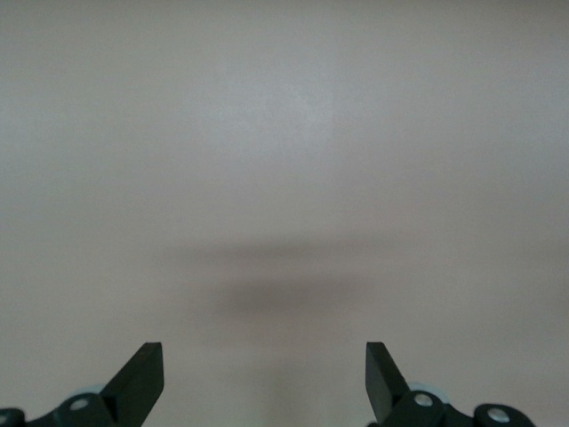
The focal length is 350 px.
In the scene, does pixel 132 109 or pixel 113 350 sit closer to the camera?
pixel 132 109

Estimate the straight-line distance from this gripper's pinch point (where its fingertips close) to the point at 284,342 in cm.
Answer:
49.9

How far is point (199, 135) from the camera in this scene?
0.57 meters

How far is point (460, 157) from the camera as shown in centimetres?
57.8

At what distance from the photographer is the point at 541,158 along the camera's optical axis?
57.7 cm

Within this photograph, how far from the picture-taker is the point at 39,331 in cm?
63.2

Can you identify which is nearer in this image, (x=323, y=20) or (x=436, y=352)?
(x=323, y=20)

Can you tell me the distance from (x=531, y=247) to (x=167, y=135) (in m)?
0.66

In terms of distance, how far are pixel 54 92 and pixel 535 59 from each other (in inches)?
31.00

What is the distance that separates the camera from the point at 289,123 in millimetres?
570

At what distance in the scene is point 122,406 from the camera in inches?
4.57

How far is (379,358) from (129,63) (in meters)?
0.60

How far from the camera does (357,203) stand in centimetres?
59.1

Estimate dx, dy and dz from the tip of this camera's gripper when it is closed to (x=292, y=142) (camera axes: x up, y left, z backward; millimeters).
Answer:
(187, -18, -411)

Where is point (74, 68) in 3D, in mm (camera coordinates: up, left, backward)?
(244, 348, -558)

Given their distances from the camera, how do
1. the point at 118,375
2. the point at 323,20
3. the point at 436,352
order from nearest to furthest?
1. the point at 118,375
2. the point at 323,20
3. the point at 436,352

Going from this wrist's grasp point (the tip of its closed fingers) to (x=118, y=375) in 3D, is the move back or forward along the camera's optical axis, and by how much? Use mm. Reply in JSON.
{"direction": "back", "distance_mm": 45}

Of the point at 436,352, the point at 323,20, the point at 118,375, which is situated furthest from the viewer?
the point at 436,352

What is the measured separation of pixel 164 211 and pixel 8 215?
275 millimetres

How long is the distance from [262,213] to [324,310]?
0.687 feet

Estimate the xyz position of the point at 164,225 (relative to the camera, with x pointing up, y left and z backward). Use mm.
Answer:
(-14, 213, -600)

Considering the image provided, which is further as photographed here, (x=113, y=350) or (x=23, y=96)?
(x=113, y=350)

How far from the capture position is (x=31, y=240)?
60.5cm

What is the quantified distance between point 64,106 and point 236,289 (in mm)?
424

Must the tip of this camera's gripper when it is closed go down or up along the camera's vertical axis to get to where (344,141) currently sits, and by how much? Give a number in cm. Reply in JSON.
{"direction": "up", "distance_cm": 18.8}

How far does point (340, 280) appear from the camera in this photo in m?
0.61

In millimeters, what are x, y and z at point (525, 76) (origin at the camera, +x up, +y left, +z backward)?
(230, -389, -556)
